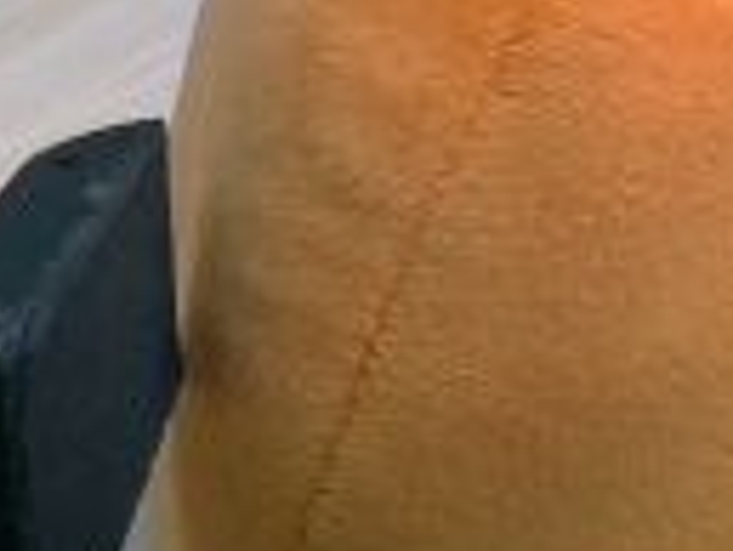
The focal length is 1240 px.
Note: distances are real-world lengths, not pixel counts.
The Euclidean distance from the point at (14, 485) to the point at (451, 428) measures 1 inch.
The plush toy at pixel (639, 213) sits 3 inches from the camera.
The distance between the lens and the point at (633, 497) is 3 inches.
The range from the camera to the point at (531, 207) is 3 inches.
